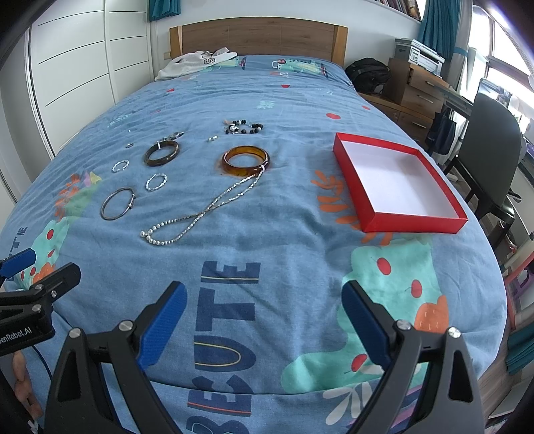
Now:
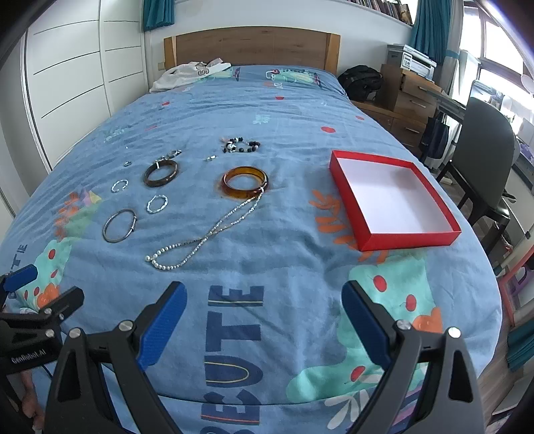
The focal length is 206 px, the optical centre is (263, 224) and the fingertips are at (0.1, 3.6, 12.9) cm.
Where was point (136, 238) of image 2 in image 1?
[133, 215]
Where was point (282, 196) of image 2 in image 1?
[283, 174]
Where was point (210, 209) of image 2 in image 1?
[209, 186]
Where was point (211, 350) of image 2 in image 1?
[201, 330]
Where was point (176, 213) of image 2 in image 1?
[174, 190]
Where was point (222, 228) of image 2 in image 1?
[220, 204]
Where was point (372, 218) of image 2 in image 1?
[376, 199]
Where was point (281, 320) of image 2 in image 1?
[277, 299]
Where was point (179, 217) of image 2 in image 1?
[177, 194]
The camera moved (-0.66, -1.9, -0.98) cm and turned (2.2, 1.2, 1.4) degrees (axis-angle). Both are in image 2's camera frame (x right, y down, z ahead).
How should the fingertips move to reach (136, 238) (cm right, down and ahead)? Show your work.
In image 1: (133, 215)
Lens distortion: too large to triangulate
Estimated depth ≈ 25.5 cm
Right of the camera ≈ -18.4 cm
Down from the camera ≈ 2.0 cm
Offset = (right, down, depth) - fingertips = (-18.4, 2.0, 25.5) - (0.1, 3.6, 12.9) = (-18.5, -1.6, 12.6) cm
Between the fingers? no
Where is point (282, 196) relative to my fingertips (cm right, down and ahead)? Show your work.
In image 1: (283, 174)
Lens distortion: small
Without the rotation = (283, 174) rotated by (-2.2, -1.2, -1.4) degrees = (277, 182)
Shift in y = 182 - 196 = -14 px
Pixels from centre = 182 - 224 = -42 px
Depth = (focal length × move down - pixels from centre × move ahead) / shift = (206 × (-1.9) - (-42) × (-0.98)) / (-14) = (-391.4 - 41.16) / (-14) = -432.56 / (-14) = 30.9 cm
Right of the camera = (x - centre x) × depth / focal length = (282 - 263) × 30.9 / 206 = 2.9 cm
Down from the camera = (y - centre y) × depth / focal length = (196 - 224) × 30.9 / 206 = -4.2 cm
Offset = (right, down, depth) - fingertips = (2.9, -4.2, 30.9) - (0.1, 3.6, 12.9) = (2.8, -7.8, 18.0) cm
Between the fingers? no
